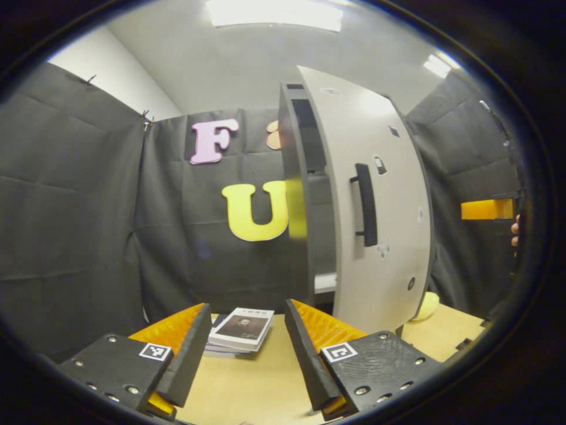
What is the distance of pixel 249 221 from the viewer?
35.85 inches

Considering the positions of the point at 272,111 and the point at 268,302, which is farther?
the point at 272,111

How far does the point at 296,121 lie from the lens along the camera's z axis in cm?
43.1

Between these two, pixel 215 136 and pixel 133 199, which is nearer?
pixel 133 199

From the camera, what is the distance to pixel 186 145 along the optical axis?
0.960 meters

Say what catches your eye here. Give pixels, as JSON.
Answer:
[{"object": "cabinet door", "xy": [372, 200]}, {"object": "counter", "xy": [249, 383]}]

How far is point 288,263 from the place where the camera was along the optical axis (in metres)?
0.903

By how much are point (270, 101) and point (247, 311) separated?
111.22 inches

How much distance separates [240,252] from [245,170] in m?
0.491

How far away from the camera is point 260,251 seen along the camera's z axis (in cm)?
90.1

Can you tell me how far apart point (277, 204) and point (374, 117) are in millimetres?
647

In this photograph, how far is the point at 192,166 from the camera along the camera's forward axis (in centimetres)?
94.4

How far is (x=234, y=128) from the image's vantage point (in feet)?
3.356

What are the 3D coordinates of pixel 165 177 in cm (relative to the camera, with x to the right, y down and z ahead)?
(-65.6, -23.0, 89.8)

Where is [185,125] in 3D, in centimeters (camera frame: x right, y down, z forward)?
(-60.6, -65.9, 98.5)

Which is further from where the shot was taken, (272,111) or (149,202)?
(272,111)

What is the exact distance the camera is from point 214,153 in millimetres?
976

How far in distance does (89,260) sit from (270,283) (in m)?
0.887
